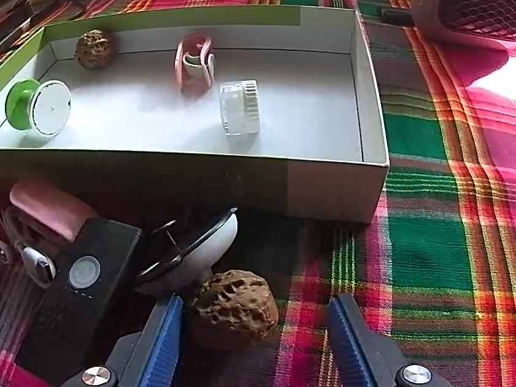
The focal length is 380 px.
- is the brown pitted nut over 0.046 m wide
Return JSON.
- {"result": false}
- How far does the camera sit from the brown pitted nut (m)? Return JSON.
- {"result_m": 0.112}
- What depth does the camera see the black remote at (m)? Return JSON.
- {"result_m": 0.118}
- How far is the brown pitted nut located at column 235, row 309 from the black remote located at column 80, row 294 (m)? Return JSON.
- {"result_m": 0.054}
